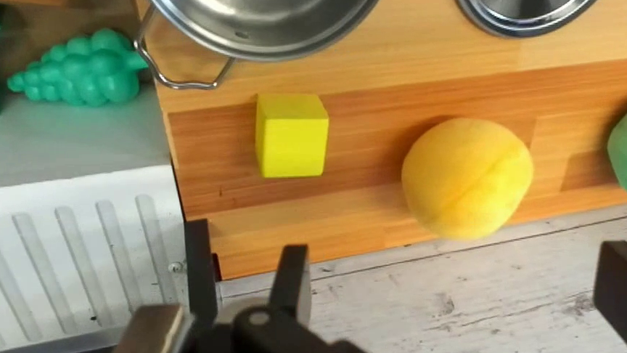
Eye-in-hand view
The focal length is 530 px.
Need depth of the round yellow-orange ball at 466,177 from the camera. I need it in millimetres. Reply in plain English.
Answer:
Somewhere near 237 mm.
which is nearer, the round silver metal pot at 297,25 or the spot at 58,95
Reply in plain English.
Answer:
Going with the round silver metal pot at 297,25.
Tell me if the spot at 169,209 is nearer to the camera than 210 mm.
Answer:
No.
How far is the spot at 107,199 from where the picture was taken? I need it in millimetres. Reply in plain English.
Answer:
It's 268 mm away.
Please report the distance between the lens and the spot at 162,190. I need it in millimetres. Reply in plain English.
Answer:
I'd estimate 270 mm.
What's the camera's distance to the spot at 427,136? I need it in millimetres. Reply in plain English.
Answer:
Close to 264 mm.
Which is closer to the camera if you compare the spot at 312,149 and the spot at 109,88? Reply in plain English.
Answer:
The spot at 312,149, by the look of it.
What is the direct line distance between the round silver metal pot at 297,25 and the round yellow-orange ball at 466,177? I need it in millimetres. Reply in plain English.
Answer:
Approximately 99 mm.
